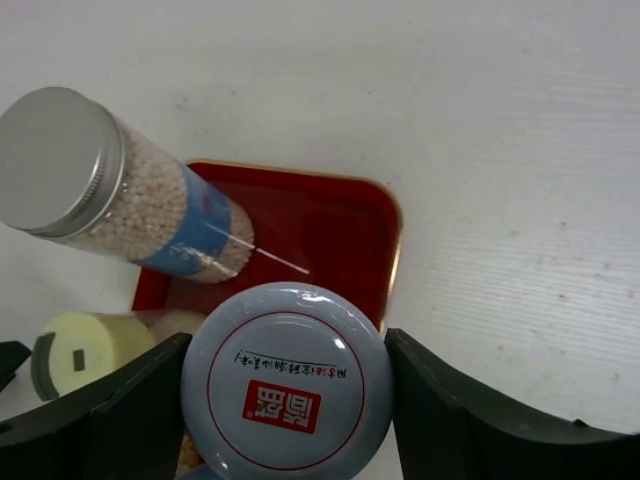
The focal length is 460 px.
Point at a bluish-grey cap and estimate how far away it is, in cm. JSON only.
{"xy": [285, 388], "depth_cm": 12.5}
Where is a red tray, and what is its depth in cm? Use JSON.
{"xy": [337, 220], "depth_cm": 29.2}
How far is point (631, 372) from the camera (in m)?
0.237
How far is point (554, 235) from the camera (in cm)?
25.7
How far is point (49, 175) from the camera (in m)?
0.169
